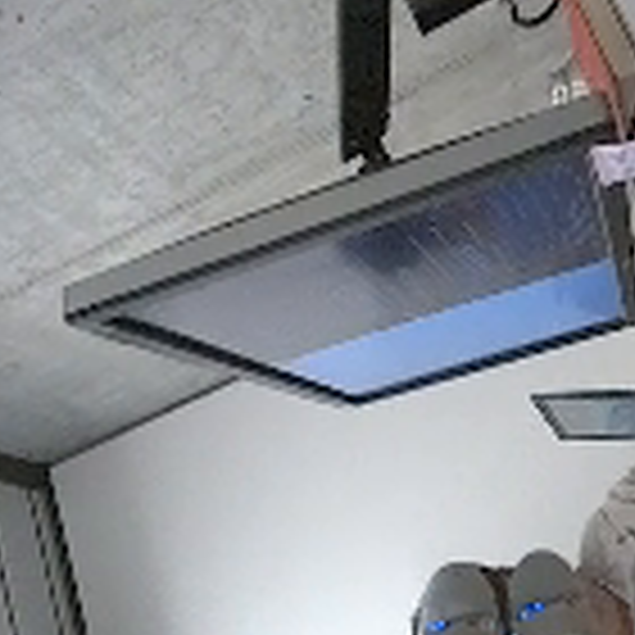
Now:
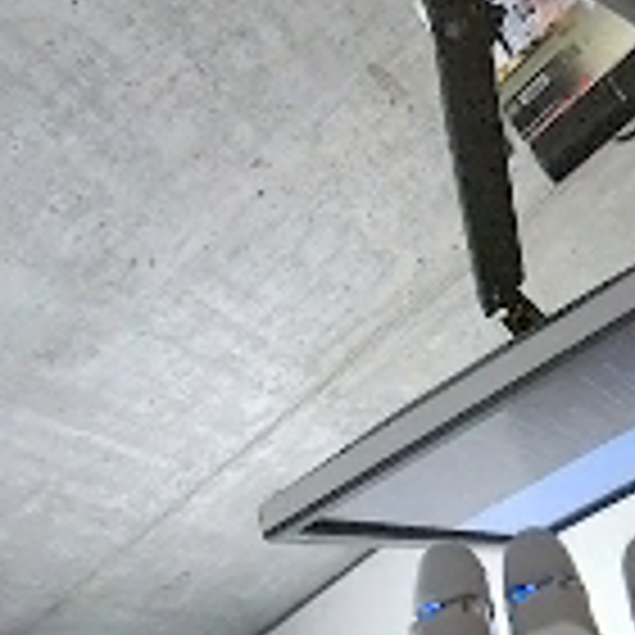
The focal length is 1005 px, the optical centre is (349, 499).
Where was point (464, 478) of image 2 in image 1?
[289, 315]
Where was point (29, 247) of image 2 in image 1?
out of view
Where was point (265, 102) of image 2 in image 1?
out of view
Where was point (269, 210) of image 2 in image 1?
out of view
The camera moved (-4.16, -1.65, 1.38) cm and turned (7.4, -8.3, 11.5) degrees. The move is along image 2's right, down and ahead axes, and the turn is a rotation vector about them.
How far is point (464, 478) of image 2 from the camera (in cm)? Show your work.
Match in image 1: (289, 315)
Lens distortion: small, but non-square pixels can throw off triangulation
Estimated depth ≈ 75.8 cm
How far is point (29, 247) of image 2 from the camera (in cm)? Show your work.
Match in image 1: out of view, so can't triangulate
Estimated depth ≈ 127.4 cm
